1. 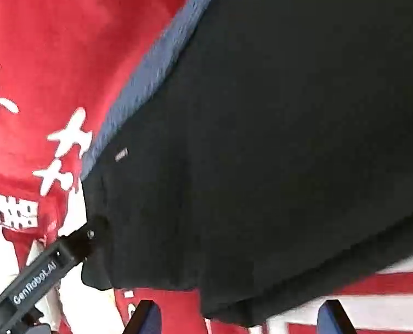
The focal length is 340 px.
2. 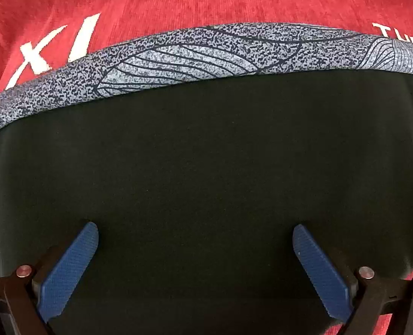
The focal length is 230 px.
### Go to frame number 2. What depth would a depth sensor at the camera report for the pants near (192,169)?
119 millimeters

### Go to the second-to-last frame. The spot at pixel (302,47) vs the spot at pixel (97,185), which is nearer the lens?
The spot at pixel (302,47)

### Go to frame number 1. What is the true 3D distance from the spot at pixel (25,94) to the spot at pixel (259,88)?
441 millimeters

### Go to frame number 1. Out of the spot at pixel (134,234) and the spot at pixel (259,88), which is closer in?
The spot at pixel (259,88)

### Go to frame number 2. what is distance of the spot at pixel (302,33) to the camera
120 millimeters

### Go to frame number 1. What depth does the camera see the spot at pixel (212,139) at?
222 millimeters

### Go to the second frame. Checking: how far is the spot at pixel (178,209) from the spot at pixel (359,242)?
102 millimeters

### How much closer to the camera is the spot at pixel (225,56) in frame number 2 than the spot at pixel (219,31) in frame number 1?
93 millimeters

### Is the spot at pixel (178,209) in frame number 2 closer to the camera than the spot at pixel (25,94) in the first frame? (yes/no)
Yes

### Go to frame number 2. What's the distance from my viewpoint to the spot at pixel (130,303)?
104 millimeters

